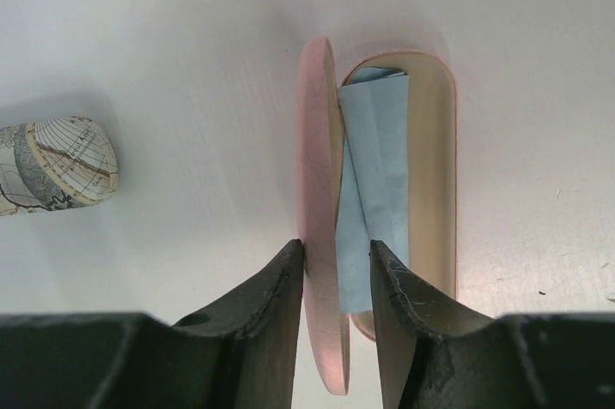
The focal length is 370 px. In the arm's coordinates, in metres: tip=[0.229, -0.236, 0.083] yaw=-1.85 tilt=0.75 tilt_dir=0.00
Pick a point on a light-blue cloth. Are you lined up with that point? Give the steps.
Light-blue cloth: at (372, 99)
Where the gripper would land if lowered vertically: (336, 249)
Gap right in the picture ≈ 0.005 m
Gap up in the picture ≈ 0.064 m
Picture right, in the arm's axes = (cos(yaw), sin(yaw)) = (cos(-1.85), sin(-1.85)) = (-0.276, -0.961)
Picture up, in the arm's axes = (-sin(yaw), cos(yaw)) = (0.961, -0.276)
Move = gap right × picture right + gap up × picture up = 0.005 × (-0.276, -0.961) + 0.064 × (0.961, -0.276) = (0.060, -0.022) m
Goal = tip + move = (0.229, -0.236) + (0.060, -0.022) = (0.289, -0.258) m
Distance to move = √(0.060² + (-0.022)²) = 0.064 m
Lined up (within 0.02 m)? 0.064 ≥ 0.02, so no
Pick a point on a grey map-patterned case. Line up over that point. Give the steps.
Grey map-patterned case: at (45, 169)
Where the gripper would land if lowered vertically: (336, 249)
Gap right in the picture ≈ -0.202 m
Gap up in the picture ≈ 0.027 m
Picture right, in the arm's axes = (cos(yaw), sin(yaw)) = (cos(-1.85), sin(-1.85)) = (-0.276, -0.961)
Picture up, in the arm's axes = (-sin(yaw), cos(yaw)) = (0.961, -0.276)
Move = gap right × picture right + gap up × picture up = -0.202 × (-0.276, -0.961) + 0.027 × (0.961, -0.276) = (0.082, 0.187) m
Goal = tip + move = (0.229, -0.236) + (0.082, 0.187) = (0.311, -0.049) m
Distance to move = √(0.082² + 0.187²) = 0.204 m
Lined up to begin with (within 0.02 m)? 0.204 ≥ 0.02, so no
